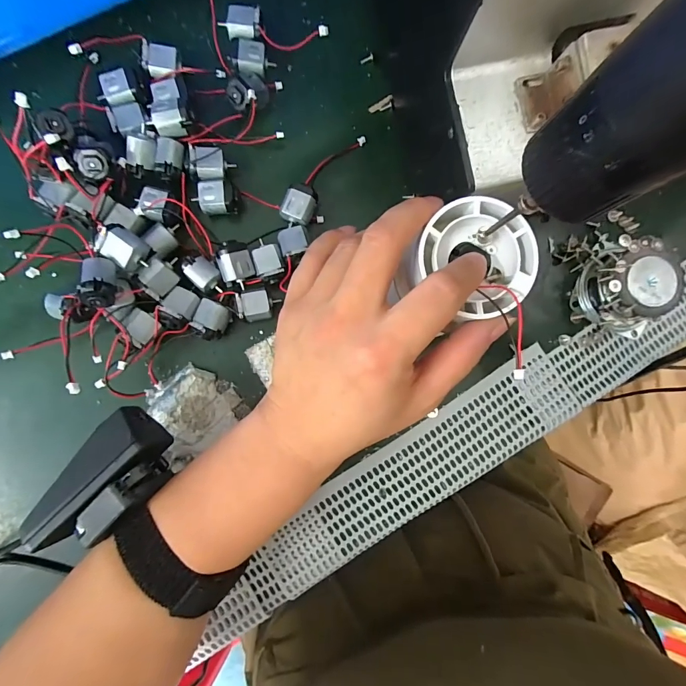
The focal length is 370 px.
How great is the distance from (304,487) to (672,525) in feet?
2.880

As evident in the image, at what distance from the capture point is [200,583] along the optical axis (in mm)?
172

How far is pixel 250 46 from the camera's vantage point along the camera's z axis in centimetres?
22.5

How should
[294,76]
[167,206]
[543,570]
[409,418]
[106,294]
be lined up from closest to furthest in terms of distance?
[409,418] < [106,294] < [167,206] < [294,76] < [543,570]

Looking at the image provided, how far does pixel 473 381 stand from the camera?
250 mm

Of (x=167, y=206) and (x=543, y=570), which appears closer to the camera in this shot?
(x=167, y=206)

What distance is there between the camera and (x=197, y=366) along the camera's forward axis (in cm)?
23.8

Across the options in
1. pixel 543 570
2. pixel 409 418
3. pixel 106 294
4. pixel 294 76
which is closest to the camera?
pixel 409 418

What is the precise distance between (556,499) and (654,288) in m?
0.239

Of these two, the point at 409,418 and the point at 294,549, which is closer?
the point at 409,418

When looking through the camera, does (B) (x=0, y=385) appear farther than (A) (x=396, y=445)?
Yes

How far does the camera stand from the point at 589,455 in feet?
2.574

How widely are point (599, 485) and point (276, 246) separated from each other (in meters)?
0.886

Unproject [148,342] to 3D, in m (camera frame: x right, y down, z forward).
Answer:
(-0.113, 0.000, 0.216)

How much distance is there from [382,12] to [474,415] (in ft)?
0.878

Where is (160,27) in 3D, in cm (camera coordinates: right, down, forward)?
(-11.4, -19.8, 23.3)

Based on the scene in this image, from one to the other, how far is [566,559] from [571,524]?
0.098 metres

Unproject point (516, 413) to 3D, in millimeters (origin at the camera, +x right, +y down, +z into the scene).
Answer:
(116, 48, 249)

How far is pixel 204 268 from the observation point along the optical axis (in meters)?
0.222

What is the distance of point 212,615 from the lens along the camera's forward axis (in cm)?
23.2

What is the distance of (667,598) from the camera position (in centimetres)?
73.2

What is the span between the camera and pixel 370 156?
0.246 meters

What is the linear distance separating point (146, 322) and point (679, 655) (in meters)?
1.049
